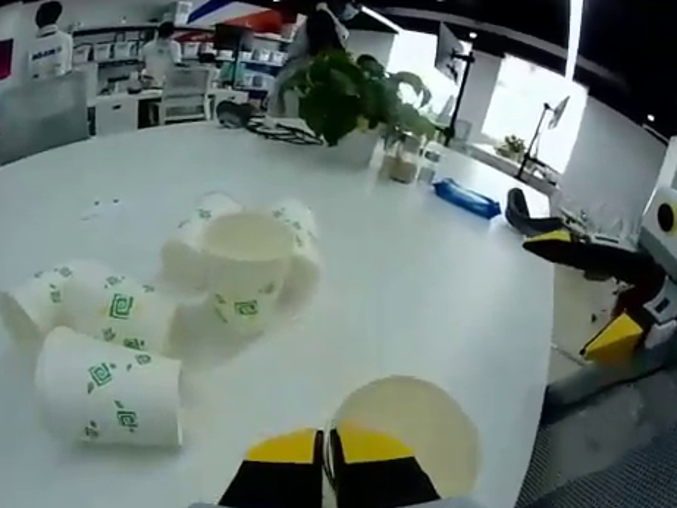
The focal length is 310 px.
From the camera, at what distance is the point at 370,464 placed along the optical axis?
0.072 metres

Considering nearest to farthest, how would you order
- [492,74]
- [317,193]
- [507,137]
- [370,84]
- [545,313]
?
[545,313] → [317,193] → [370,84] → [507,137] → [492,74]

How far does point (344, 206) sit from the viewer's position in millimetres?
527

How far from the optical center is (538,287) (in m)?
0.451

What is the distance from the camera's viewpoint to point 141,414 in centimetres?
11.9

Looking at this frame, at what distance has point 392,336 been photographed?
0.923 ft

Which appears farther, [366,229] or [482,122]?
[482,122]

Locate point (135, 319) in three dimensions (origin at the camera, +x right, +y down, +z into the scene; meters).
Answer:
(-0.129, 0.039, 0.164)

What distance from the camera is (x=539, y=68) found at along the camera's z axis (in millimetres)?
3798

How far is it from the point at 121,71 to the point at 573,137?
707.6 centimetres

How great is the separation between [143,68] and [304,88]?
363.6cm

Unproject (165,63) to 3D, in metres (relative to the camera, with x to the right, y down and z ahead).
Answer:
(-2.017, -2.345, 2.775)

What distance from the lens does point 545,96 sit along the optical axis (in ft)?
12.847

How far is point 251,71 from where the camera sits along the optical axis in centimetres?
470.3

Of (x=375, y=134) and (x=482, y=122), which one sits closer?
(x=375, y=134)

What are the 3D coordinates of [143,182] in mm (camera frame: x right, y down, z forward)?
(-343, -134, 462)

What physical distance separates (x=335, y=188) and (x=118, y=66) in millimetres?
4873

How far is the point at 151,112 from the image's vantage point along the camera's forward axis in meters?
2.298

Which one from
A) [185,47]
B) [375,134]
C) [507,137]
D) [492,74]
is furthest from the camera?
[492,74]

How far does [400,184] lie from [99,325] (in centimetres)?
68.6

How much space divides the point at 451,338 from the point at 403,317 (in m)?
0.056

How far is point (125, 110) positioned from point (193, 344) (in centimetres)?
273.9

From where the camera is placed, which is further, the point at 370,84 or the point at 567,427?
the point at 370,84
